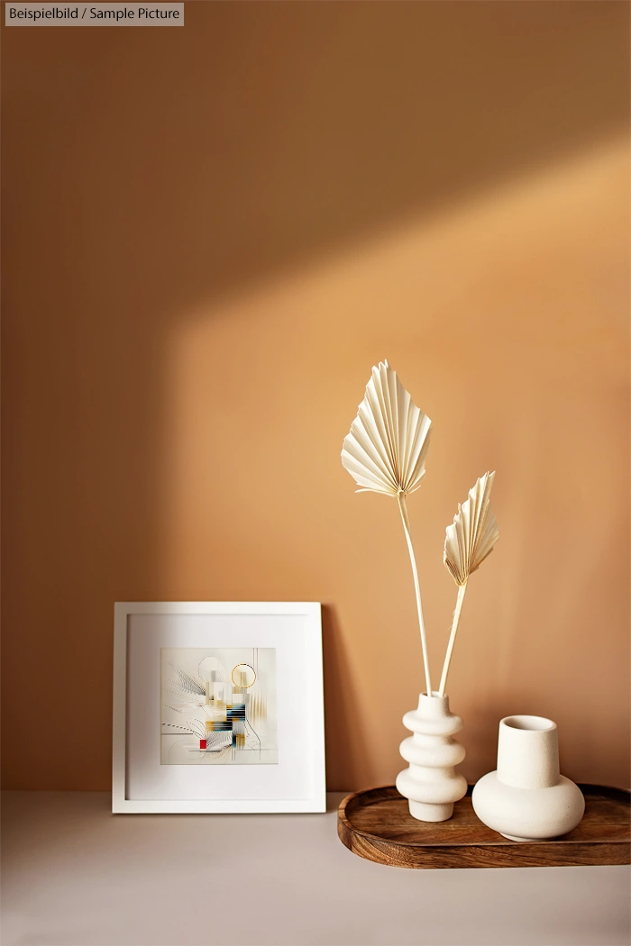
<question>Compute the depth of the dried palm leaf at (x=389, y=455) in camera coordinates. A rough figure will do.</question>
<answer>122cm.</answer>
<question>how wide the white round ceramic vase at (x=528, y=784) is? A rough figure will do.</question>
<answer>14cm.</answer>
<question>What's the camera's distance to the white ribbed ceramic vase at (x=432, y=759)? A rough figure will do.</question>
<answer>120cm.</answer>
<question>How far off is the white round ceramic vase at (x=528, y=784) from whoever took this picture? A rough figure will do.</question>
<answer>117cm.</answer>
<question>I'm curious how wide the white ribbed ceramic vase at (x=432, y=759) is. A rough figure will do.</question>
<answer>7cm.</answer>
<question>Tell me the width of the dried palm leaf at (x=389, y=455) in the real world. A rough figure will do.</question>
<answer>10cm.</answer>
